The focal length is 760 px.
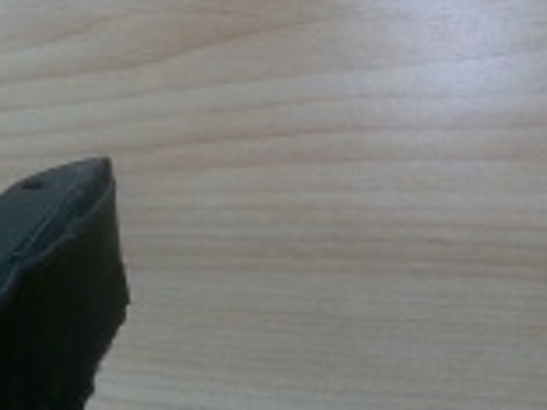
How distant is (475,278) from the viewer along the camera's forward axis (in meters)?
0.146

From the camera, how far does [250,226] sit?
160 mm

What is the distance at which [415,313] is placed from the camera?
0.142 meters

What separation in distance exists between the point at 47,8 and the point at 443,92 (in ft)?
0.377

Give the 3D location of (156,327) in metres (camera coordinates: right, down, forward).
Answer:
(-0.021, 0.022, 0.146)

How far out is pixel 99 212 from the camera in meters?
0.089

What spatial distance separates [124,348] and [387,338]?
48mm

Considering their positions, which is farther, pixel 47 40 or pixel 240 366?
pixel 47 40

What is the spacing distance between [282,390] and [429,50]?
0.100 m

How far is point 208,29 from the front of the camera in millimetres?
207

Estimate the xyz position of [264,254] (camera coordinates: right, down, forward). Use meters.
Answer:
(-0.001, 0.010, 0.155)

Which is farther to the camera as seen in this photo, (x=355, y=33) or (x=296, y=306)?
(x=355, y=33)

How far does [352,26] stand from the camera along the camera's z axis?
202mm

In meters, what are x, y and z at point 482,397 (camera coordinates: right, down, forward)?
(0.036, 0.033, 0.129)

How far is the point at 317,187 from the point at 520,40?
0.073 meters

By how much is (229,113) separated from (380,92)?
1.45 inches

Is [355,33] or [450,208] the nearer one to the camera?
[450,208]

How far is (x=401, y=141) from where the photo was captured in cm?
17.2

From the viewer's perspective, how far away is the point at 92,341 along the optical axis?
0.294 feet

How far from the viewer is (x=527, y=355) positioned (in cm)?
13.4

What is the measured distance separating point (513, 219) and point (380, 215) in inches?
1.09
